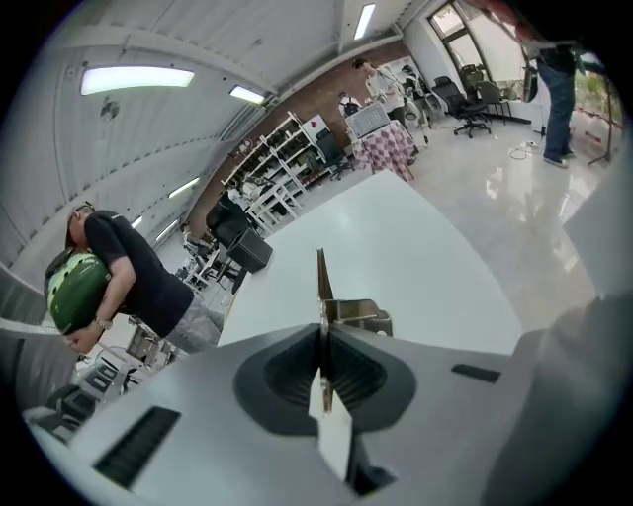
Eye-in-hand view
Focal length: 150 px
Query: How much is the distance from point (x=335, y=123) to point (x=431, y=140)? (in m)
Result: 2.40 m
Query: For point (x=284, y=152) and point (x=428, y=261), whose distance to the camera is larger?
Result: point (x=284, y=152)
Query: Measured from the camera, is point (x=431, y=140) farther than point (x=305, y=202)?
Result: no
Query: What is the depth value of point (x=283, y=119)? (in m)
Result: 2.94 m
